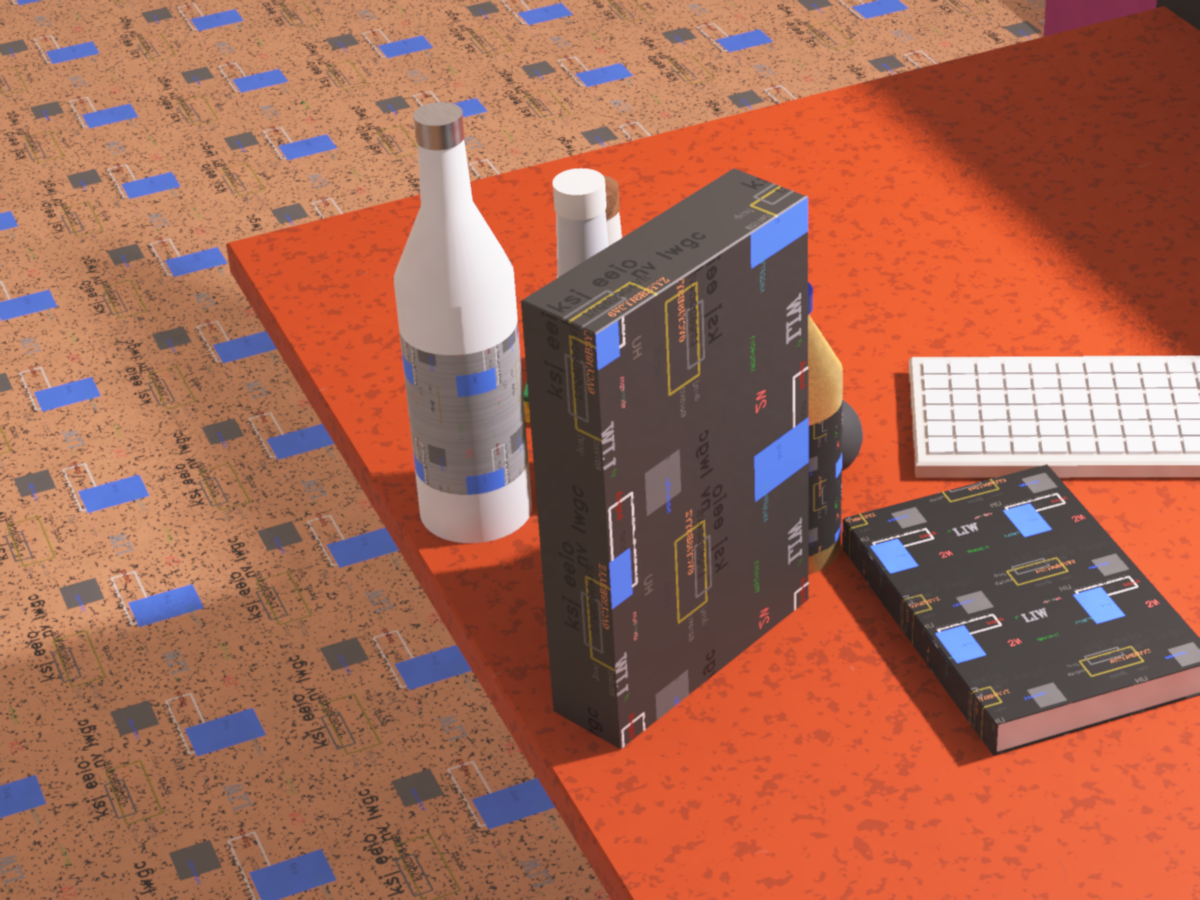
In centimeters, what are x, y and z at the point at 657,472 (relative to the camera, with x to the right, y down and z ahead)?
(3.3, 1.3, 144.9)

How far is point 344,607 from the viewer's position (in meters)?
2.814

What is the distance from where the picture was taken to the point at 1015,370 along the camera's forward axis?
1.804 meters

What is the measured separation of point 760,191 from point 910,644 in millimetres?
315

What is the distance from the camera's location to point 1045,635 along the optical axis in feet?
5.109

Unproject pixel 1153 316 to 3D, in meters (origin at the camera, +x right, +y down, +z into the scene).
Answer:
(0.407, -0.098, 1.882)

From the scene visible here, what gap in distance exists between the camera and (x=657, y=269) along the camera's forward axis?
140.5cm

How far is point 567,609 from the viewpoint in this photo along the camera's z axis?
1.497m

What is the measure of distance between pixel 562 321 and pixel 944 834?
1.217 feet

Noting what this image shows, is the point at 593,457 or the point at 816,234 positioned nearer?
the point at 593,457

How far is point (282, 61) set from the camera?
153.36 inches

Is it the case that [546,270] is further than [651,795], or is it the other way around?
[546,270]

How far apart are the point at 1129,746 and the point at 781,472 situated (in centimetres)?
26.2

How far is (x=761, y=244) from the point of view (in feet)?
4.738

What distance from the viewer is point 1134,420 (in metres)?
1.751

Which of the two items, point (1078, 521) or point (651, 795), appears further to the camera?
point (1078, 521)

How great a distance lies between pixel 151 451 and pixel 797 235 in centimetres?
173.8

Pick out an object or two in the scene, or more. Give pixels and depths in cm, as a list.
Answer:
- bottle (460, 350): 161.2 cm
